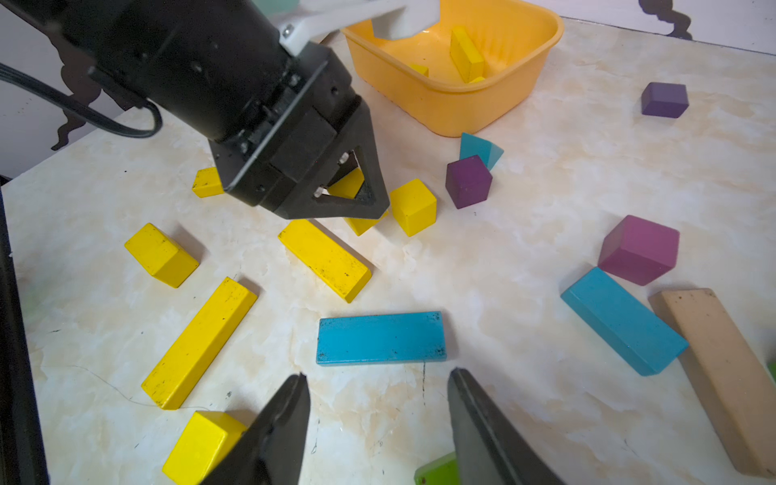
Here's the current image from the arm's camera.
For a 5 cm opening, is the short bar at (325, 258) narrow enough? (yes/no) yes
Please tell me the depth of the long bar at (200, 342) as seen from the camera. 21.0 cm
Looking at this photo, what's the depth of the blue bar at (379, 336)? 19.2 cm
Range to the pink cube at (638, 247)? 18.1 cm
Judging from the image, how far is the blue bar at (379, 336) from the loose yellow cube at (413, 206)? 10.0 cm
